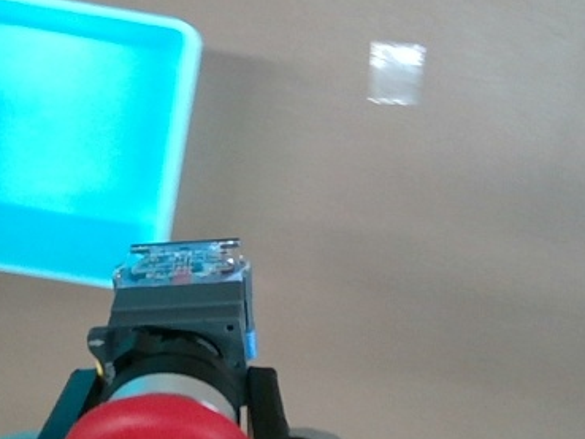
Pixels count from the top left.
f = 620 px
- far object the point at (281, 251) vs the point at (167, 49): point at (281, 251)
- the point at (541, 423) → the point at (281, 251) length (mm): 180
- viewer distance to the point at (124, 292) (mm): 154
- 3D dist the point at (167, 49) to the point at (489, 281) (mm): 208
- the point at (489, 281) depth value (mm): 347
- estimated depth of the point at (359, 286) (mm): 336
